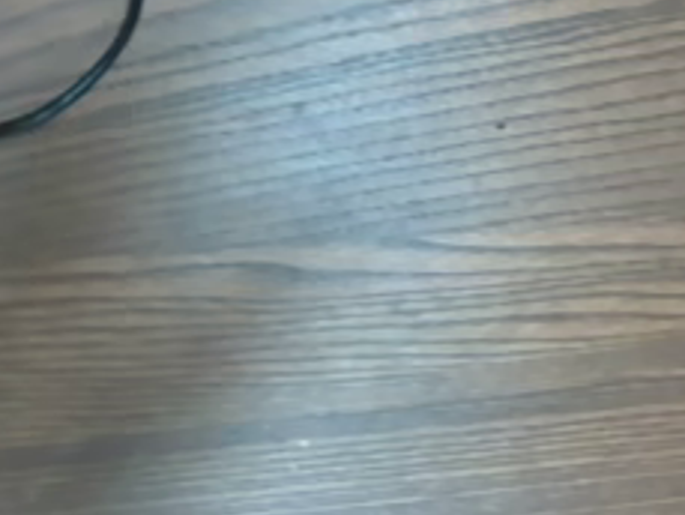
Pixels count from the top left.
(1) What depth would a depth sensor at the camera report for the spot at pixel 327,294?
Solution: 41.9 cm, roughly.
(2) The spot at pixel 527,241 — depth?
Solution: That's 42.9 cm.
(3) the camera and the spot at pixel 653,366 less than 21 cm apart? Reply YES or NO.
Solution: NO
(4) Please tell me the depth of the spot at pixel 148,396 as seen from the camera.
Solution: Maybe 41.2 cm.
